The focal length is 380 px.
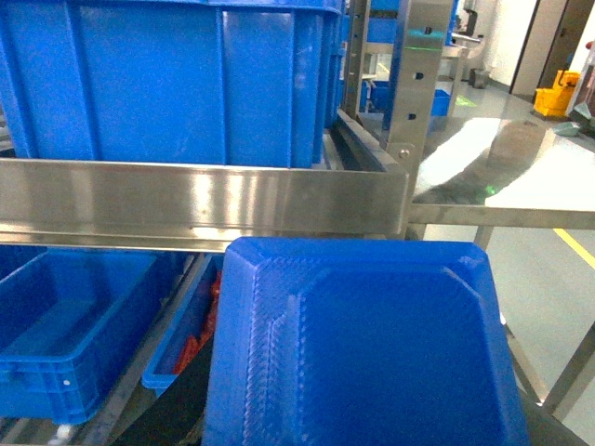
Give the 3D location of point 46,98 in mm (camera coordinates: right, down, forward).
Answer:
(-253, -132, 363)

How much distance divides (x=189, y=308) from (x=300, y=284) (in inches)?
32.54

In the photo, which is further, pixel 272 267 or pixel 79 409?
pixel 79 409

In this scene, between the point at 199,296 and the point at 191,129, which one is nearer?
the point at 191,129

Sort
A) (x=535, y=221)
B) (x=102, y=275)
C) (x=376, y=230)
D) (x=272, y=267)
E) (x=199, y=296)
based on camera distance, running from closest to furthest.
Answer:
(x=272, y=267), (x=376, y=230), (x=535, y=221), (x=199, y=296), (x=102, y=275)

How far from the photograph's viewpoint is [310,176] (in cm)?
38.5

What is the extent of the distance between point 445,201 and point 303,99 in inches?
15.69

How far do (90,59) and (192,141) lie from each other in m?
0.116

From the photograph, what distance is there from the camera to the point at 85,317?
39.68 inches

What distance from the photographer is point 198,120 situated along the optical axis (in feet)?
1.215

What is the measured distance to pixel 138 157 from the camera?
1.274 ft

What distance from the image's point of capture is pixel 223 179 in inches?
14.99

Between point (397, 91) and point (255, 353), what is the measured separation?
0.462 meters

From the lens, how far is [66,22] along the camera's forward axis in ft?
1.084

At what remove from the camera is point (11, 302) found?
34.91 inches

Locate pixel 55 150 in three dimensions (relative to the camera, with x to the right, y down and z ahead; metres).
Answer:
(-0.259, -0.086, 0.385)

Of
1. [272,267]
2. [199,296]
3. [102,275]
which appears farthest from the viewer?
[102,275]

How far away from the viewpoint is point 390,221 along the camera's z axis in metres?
0.410

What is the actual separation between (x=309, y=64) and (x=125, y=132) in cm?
19.5

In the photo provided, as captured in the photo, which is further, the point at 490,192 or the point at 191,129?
the point at 490,192

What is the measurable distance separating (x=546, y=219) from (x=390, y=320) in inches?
28.87

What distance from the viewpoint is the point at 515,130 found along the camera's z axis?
1.078 m

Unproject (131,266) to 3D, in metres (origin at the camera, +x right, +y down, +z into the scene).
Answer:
(-0.485, 0.094, 1.041)
